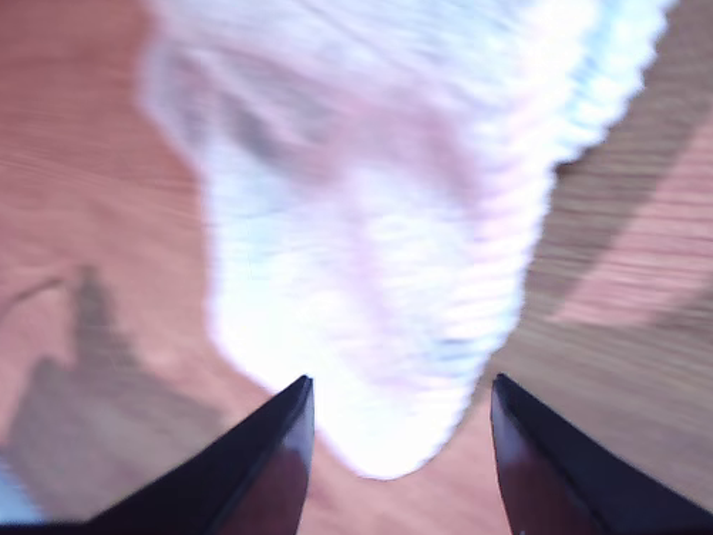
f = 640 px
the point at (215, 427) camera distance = 0.249 metres
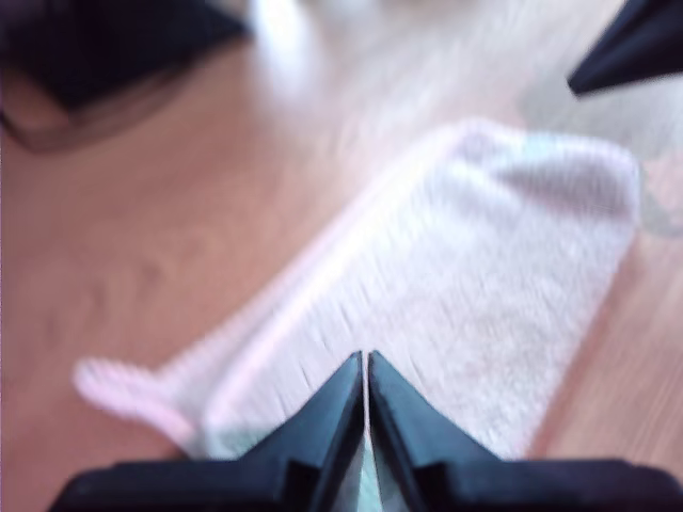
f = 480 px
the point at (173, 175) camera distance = 0.325 metres
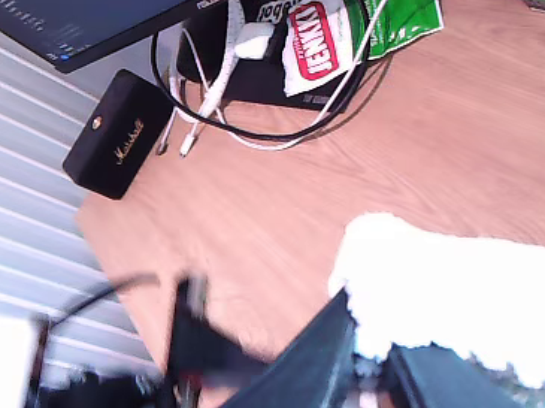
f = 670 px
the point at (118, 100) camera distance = 0.892 metres
